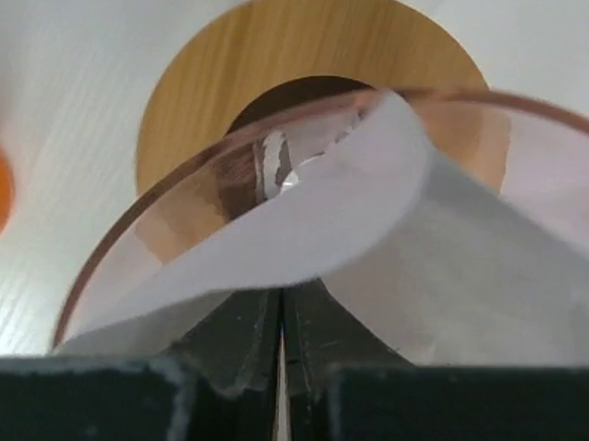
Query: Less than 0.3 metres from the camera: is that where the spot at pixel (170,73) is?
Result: Yes
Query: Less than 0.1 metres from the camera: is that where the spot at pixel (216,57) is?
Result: No
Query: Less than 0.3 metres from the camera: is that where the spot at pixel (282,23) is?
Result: Yes
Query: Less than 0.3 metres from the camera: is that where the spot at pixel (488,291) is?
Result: Yes
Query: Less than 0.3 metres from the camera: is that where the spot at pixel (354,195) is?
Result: Yes
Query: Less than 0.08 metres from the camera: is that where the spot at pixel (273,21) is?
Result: No
